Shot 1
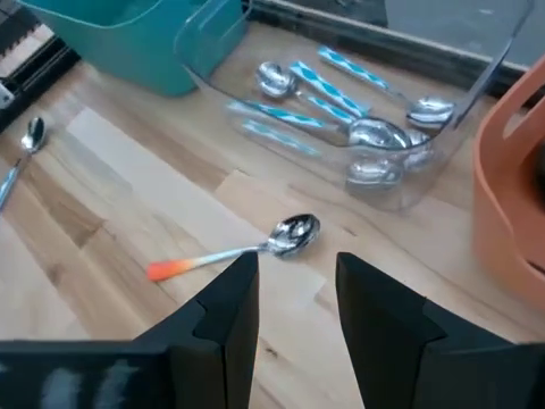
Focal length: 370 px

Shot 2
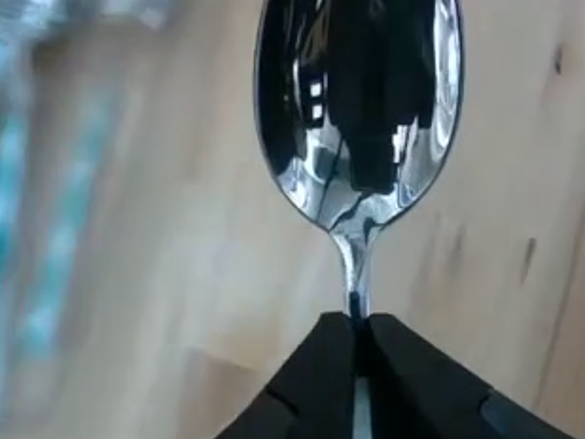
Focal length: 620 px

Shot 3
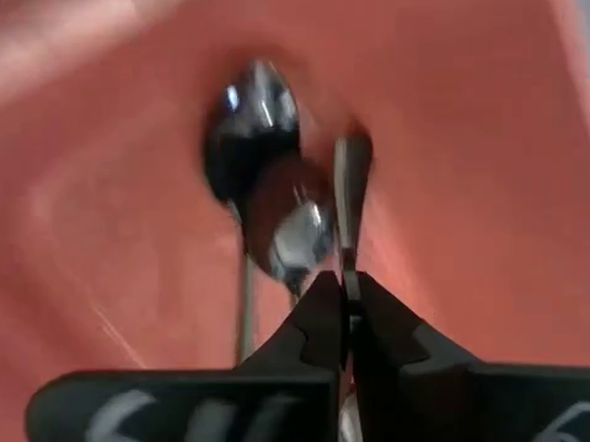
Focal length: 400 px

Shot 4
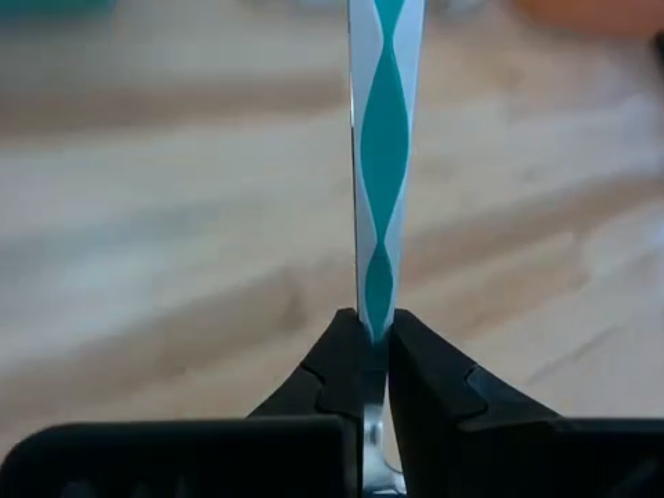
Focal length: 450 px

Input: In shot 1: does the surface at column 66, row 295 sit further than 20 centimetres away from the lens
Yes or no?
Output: Yes.
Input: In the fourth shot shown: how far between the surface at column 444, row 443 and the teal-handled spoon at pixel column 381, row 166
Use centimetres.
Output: The estimated distance from the teal-handled spoon at pixel column 381, row 166 to the surface at column 444, row 443 is 4.8 centimetres.
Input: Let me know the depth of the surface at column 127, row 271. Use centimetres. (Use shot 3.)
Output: The surface at column 127, row 271 lies at roughly 18.2 centimetres from the camera.
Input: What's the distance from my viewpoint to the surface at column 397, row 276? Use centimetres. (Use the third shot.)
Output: In camera coordinates, the surface at column 397, row 276 has a depth of 21.6 centimetres.
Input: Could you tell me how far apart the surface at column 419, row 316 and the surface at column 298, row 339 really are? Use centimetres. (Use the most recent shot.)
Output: As the crow flies, the surface at column 419, row 316 to the surface at column 298, row 339 is 8.7 centimetres.
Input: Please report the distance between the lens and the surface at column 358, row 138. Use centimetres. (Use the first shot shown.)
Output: The surface at column 358, row 138 is at a depth of 34.2 centimetres.
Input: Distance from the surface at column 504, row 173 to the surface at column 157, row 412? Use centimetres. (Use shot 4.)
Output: The real-world distance between the surface at column 157, row 412 and the surface at column 504, row 173 is approximately 30.4 centimetres.
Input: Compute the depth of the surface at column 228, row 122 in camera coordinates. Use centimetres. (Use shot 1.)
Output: The estimated depth of the surface at column 228, row 122 from the camera is 41.5 centimetres.
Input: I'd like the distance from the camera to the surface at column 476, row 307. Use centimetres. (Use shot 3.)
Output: The z-distance from the camera to the surface at column 476, row 307 is 18.5 centimetres.
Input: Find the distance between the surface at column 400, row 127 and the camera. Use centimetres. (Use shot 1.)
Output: The camera is separated from the surface at column 400, row 127 by 34.9 centimetres.
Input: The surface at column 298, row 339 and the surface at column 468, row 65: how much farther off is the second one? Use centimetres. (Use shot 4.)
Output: The surface at column 468, row 65 sits deeper in the scene than the surface at column 298, row 339, by 12.8 centimetres.
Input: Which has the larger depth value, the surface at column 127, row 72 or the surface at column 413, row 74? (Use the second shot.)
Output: Of the pair the surface at column 127, row 72 and the surface at column 413, row 74, the one farther out is the surface at column 127, row 72.
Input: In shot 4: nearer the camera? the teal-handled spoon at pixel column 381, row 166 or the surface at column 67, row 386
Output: Of the teal-handled spoon at pixel column 381, row 166 and the surface at column 67, row 386, the one in front from the camera's view is the teal-handled spoon at pixel column 381, row 166.
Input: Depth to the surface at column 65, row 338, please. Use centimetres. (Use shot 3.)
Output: The surface at column 65, row 338 has a depth from the camera of 17.3 centimetres.
